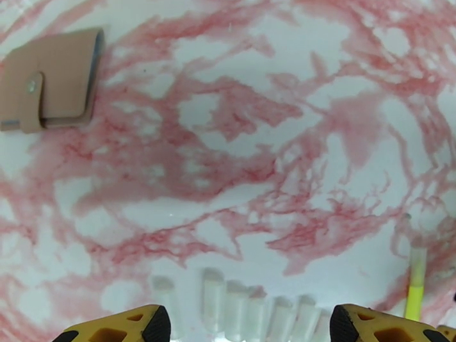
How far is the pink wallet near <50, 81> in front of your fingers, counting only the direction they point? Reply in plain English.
Looking down the gripper's axis, the fingertips are behind the pink wallet near <50, 81> by 4.3 inches.
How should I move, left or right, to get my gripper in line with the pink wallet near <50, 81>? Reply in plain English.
For alignment with the pink wallet near <50, 81>, the direction of travel is left.
